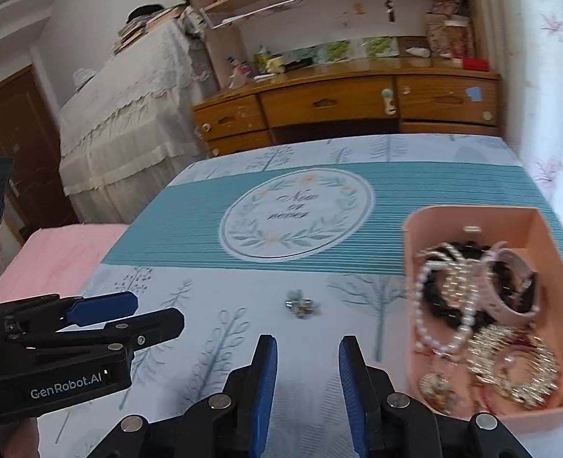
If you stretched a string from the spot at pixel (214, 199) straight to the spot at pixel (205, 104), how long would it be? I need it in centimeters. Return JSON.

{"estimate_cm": 86.4}

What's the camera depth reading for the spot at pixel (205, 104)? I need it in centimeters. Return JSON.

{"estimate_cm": 114.8}

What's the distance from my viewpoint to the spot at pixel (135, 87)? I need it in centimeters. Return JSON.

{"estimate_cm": 127.3}

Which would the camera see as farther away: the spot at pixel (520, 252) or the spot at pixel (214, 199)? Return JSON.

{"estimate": "spot at pixel (214, 199)"}

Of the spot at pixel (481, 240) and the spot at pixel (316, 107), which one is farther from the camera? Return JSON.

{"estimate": "spot at pixel (316, 107)"}

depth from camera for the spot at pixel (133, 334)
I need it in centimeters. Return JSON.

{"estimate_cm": 13.5}

